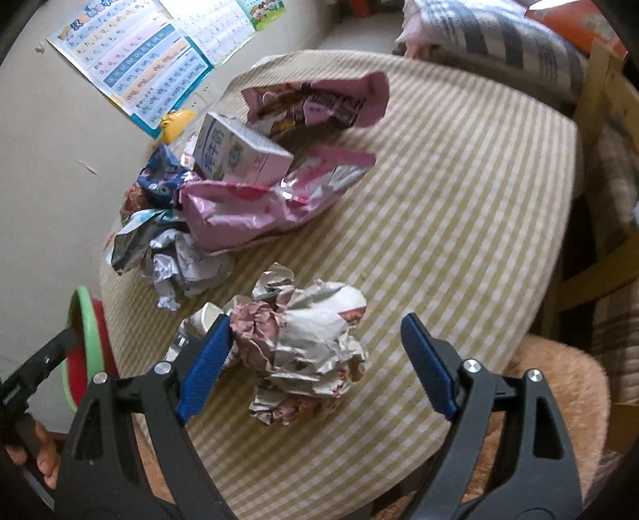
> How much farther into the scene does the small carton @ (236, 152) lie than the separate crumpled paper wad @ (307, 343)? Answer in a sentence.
The distance from the camera to the small carton @ (236, 152) exceeds that to the separate crumpled paper wad @ (307, 343) by 70 mm.
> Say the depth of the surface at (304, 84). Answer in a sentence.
From the viewpoint of this photo, the surface at (304, 84) is 174 mm away.
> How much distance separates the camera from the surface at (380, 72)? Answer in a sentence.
Measured from the camera, the surface at (380, 72) is 156 mm away.
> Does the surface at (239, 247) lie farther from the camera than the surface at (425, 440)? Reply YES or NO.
YES
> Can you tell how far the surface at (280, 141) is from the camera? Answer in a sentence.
The depth of the surface at (280, 141) is 229 mm.
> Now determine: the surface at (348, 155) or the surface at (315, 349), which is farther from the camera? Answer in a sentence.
Between the surface at (348, 155) and the surface at (315, 349), the more distant from the lens is the surface at (348, 155).
